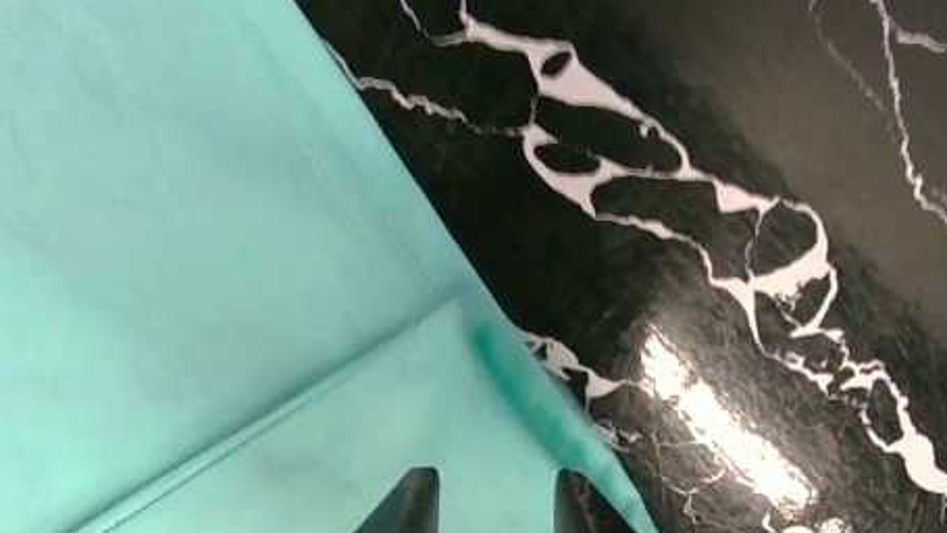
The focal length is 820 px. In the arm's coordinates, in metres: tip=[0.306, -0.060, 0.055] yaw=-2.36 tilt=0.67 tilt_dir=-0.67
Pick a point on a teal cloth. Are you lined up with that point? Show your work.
Teal cloth: at (155, 313)
Spot straight below the gripper: (513, 430)
Offset right in the image: about -0.084 m
Offset up in the image: about 0.028 m
Image right, in the arm's axes = (cos(yaw), sin(yaw)) = (cos(-2.36), sin(-2.36)) = (-0.710, -0.704)
Image up, in the arm's axes = (-sin(yaw), cos(yaw)) = (0.704, -0.710)
Move = offset right * image right + offset up * image up = -0.084 * (-0.710, -0.704) + 0.028 * (0.704, -0.710) = (0.079, 0.039) m
Goal = tip + move = (0.306, -0.060) + (0.079, 0.039) = (0.385, -0.021) m
Distance to move = sqrt(0.079^2 + 0.039^2) = 0.088 m
Lined up (within 0.02 m)? 0.088 >= 0.02, so no
